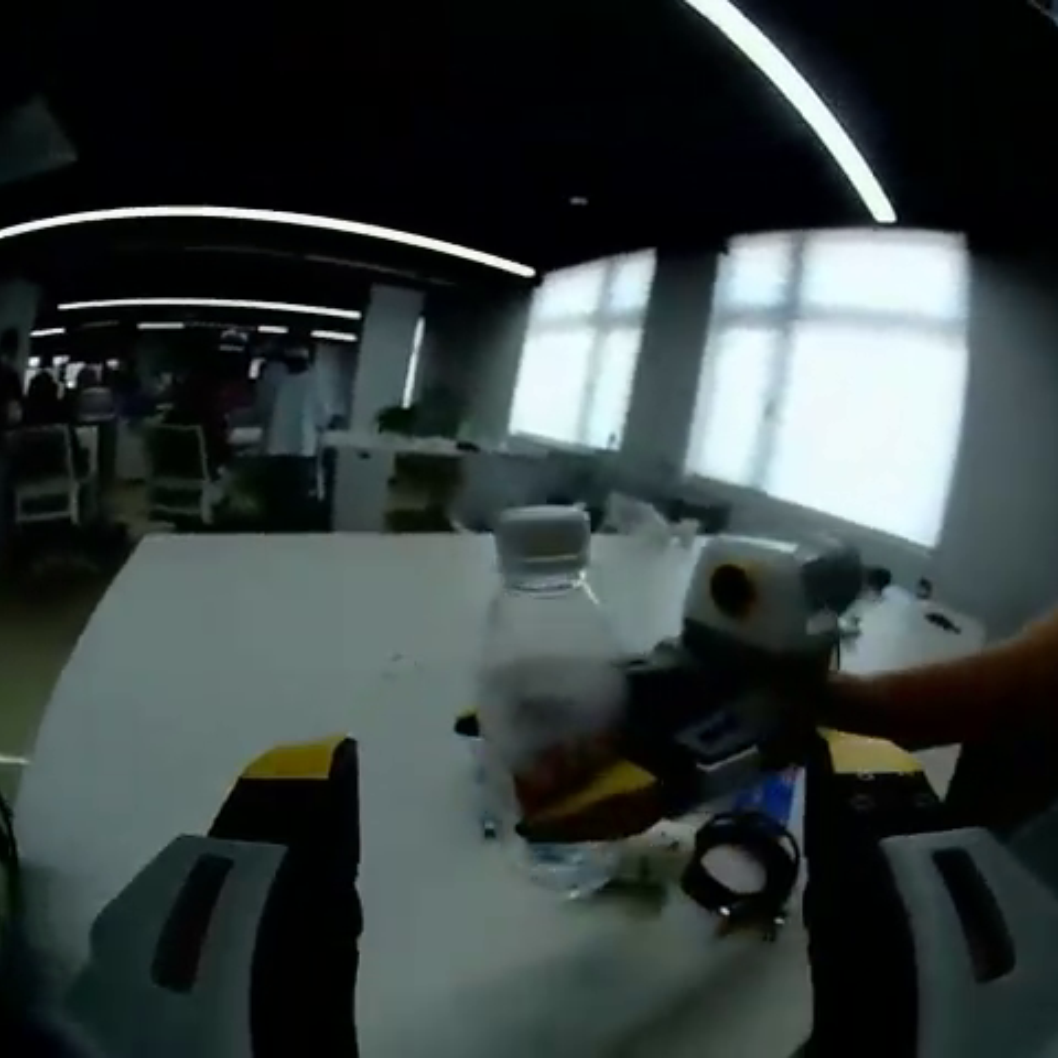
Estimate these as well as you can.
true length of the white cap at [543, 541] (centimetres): 3.1
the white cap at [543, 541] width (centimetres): 2.2
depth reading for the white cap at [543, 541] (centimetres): 15.2
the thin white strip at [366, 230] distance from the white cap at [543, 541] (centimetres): 456.1
